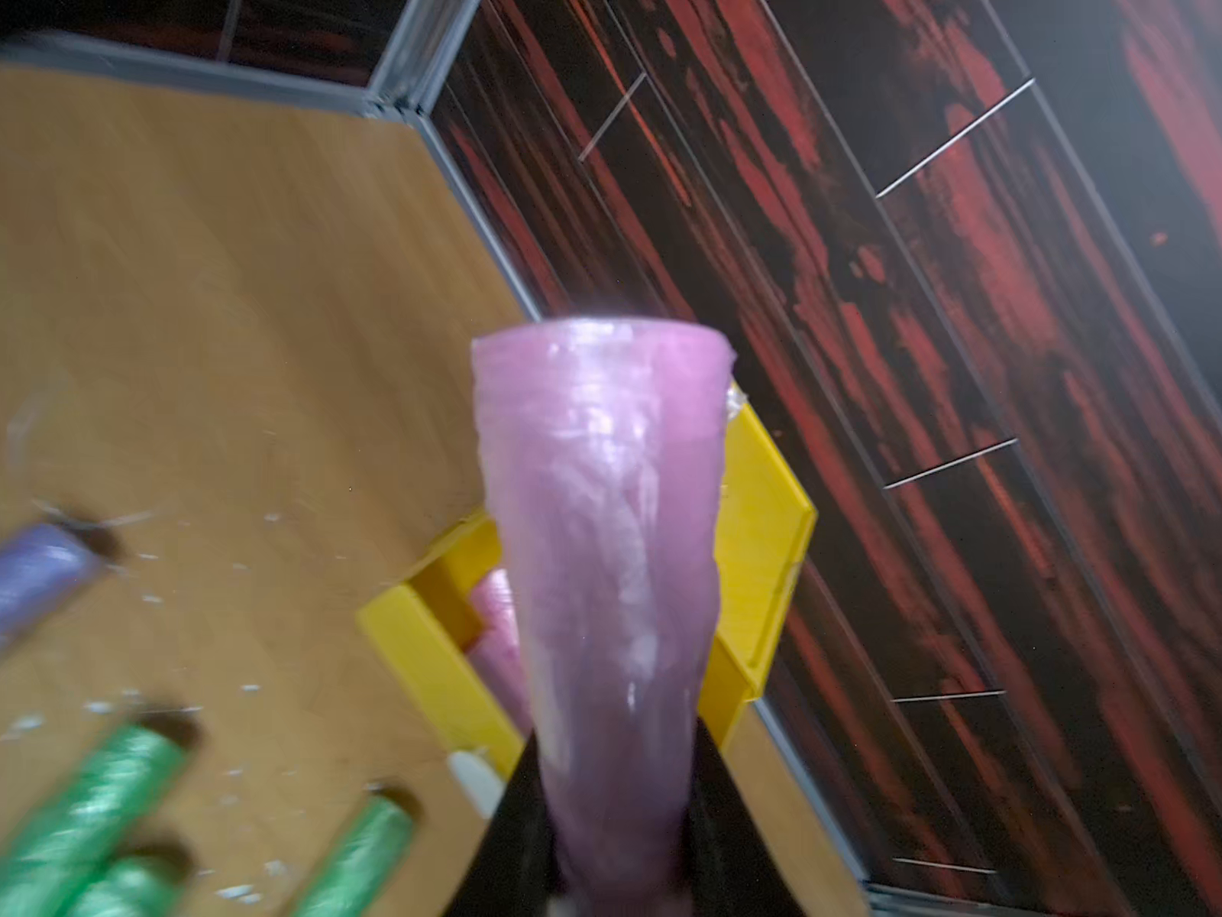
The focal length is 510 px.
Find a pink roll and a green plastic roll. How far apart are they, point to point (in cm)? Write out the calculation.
Pink roll: at (601, 399), depth ~ 6.7 cm
Green plastic roll: at (61, 848), depth ~ 23.7 cm
Gap across the image ~ 30.6 cm
Depth gap = 23.7 - 6.7 = 17.0 cm
Total distance = sqrt(gap across the image**2 + depth gap**2) = sqrt(30.6**2 + 17.0**2) = 35.0 cm
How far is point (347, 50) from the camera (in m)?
0.588
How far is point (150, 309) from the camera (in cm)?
37.4
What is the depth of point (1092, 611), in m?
0.449
